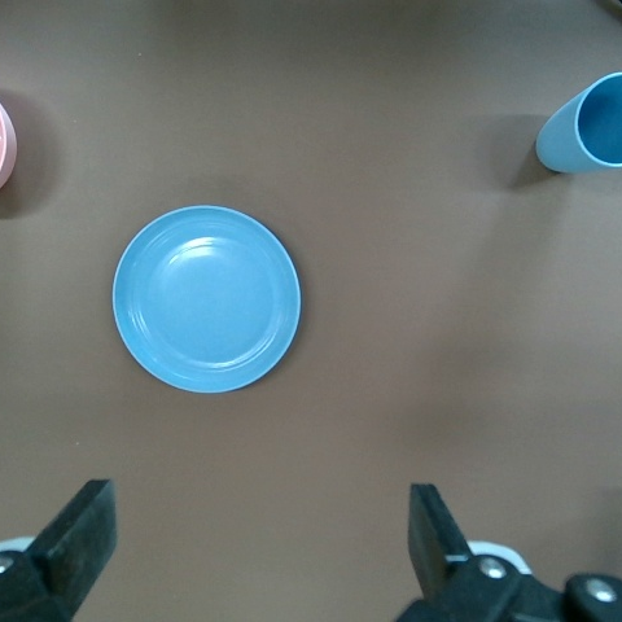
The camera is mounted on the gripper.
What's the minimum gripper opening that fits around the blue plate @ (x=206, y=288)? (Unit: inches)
7.9 in
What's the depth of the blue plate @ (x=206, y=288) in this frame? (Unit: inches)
21.6 in
